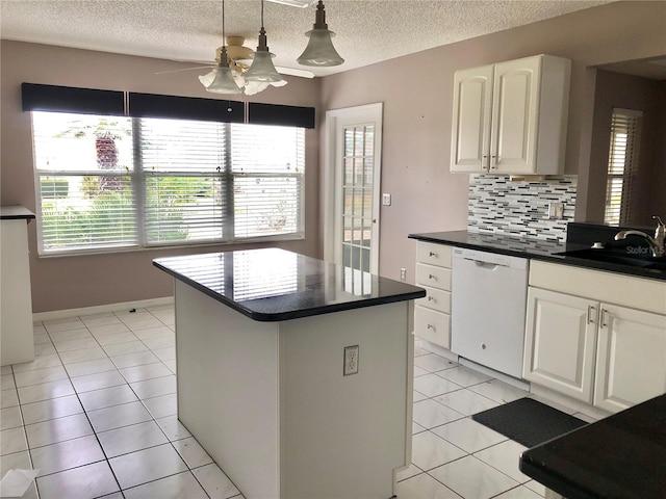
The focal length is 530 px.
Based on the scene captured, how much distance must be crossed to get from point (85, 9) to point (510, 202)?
3.30 m

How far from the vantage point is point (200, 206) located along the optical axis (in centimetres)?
558

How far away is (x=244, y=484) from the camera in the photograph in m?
2.29

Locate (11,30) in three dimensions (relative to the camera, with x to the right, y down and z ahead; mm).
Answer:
(-2515, -1716, 4168)

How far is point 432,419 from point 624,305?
3.91 feet

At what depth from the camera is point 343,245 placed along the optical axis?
6074mm

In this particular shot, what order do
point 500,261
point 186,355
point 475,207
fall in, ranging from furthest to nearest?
point 475,207 → point 500,261 → point 186,355

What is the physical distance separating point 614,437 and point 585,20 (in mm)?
3282

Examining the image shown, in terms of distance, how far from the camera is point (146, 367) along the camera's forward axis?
377 cm

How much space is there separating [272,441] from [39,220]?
3.78m

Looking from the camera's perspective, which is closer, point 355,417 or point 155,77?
point 355,417

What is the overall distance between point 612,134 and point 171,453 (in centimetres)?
381

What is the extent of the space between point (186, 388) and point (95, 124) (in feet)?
10.3

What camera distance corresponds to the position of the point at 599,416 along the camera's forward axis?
3.02m

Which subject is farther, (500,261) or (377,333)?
(500,261)

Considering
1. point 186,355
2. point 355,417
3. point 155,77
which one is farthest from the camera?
point 155,77

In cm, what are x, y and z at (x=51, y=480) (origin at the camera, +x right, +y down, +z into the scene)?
(-126, 104, 239)

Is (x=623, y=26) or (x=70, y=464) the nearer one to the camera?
(x=70, y=464)

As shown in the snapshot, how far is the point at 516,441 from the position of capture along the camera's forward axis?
2785 millimetres

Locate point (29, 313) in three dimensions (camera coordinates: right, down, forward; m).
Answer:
(-2.17, 0.46, 3.81)

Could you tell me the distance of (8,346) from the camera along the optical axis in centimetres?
375

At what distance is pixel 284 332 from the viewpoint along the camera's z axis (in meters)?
1.94

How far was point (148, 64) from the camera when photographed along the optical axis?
5.09 meters
